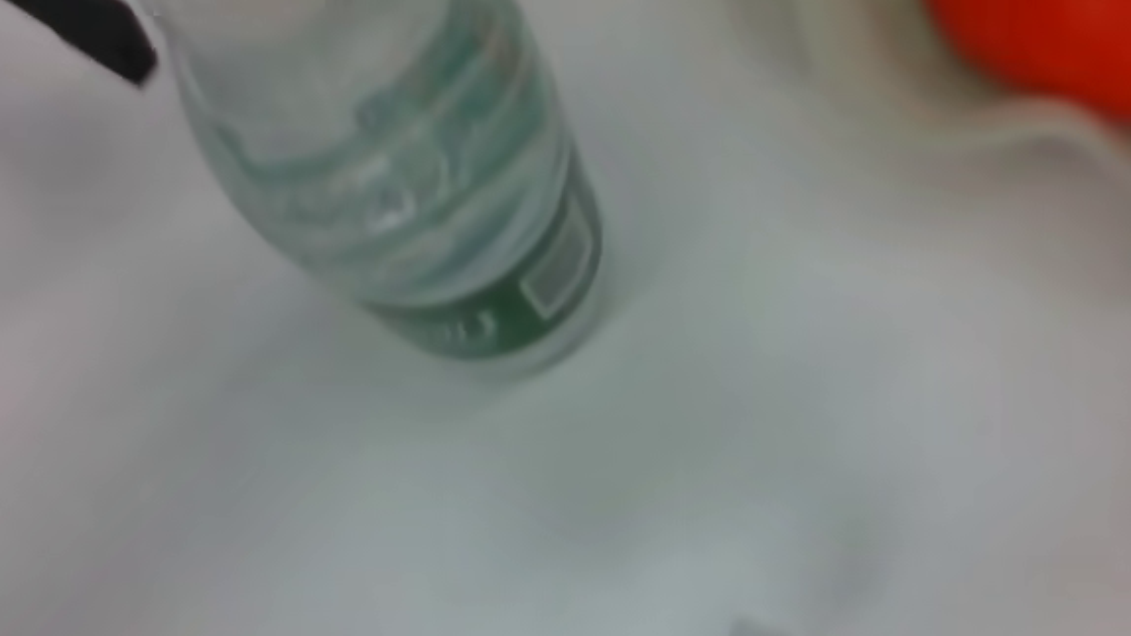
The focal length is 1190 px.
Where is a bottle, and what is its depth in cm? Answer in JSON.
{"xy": [369, 91], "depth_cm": 16.8}
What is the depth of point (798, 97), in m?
0.303
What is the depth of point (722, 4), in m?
0.310
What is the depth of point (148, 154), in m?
0.323
